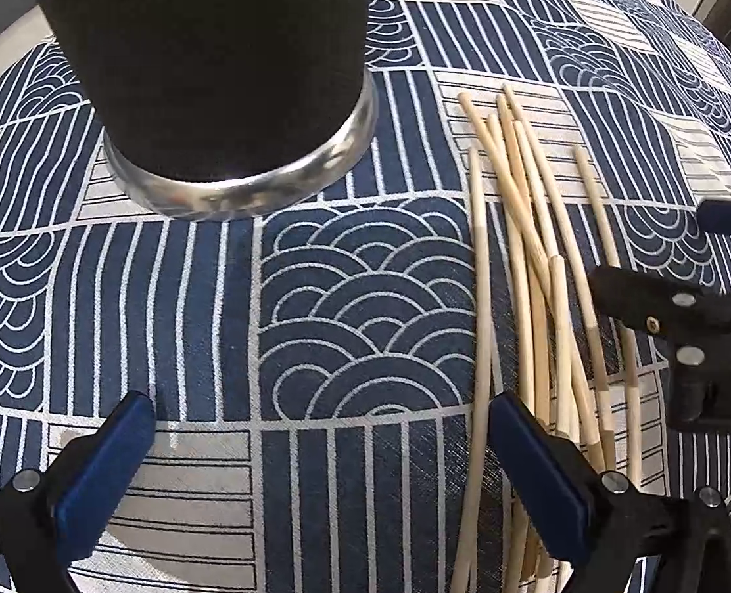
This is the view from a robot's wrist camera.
The range from the camera to the black cup at (201, 20) is 0.07 m.
The picture puts pixel (279, 179) at a depth of 0.13 m.
Of the chopsticks at (536, 250) and pixel (260, 91), the shallower in depth is pixel (260, 91).
The tabletop at (201, 316) sits 0.12 m from the camera.
